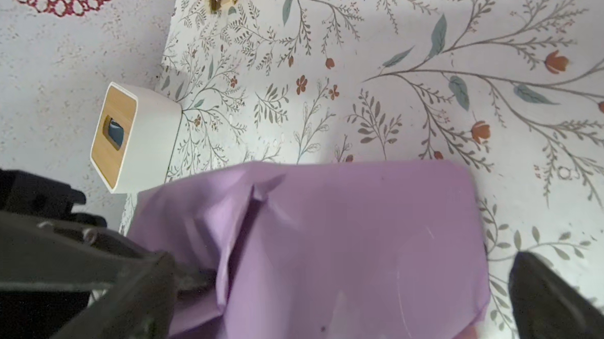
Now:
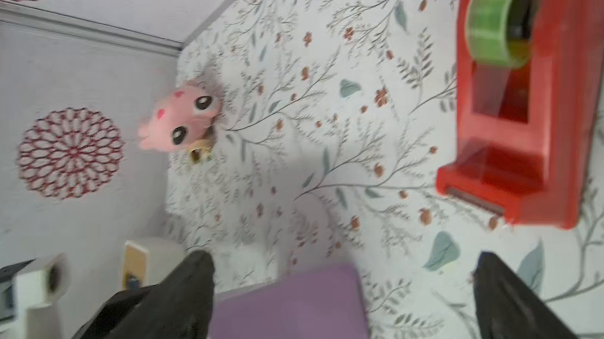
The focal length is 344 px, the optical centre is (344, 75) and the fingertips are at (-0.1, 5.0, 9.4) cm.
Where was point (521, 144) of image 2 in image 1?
out of view
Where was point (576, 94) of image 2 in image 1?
out of view
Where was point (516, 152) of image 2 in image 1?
out of view
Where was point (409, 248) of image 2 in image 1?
[600, 191]
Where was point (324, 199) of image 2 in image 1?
[423, 88]
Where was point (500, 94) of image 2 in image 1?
out of view
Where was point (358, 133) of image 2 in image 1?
[521, 2]
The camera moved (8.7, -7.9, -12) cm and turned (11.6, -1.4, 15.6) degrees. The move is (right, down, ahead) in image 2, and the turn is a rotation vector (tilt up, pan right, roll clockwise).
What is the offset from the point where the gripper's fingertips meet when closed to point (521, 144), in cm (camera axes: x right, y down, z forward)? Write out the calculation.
Match in image 1: out of view, so can't triangulate
Depth by eye ~ 17.1 cm
Right of the camera ~ 8.8 cm
Down from the camera ~ 3.2 cm
Offset = (right, down, depth) - fingertips = (8.8, 3.2, 17.1) - (-0.1, 5.0, 9.4) = (8.9, -1.8, 7.7) cm
Would the fingertips close on that exact spot? no
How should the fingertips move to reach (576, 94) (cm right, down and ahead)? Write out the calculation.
Match in image 1: out of view, so can't triangulate
Depth by eye ~ 16.8 cm
Right of the camera = (x - centre x) * depth / focal length = (576 - 344) * 16.8 / 344 = 11.3 cm
Down from the camera = (y - centre y) * depth / focal length = (94 - 75) * 16.8 / 344 = 0.9 cm
Offset = (right, down, depth) - fingertips = (11.3, 0.9, 16.8) - (-0.1, 5.0, 9.4) = (11.4, -4.1, 7.4) cm
Would the fingertips close on that exact spot? no
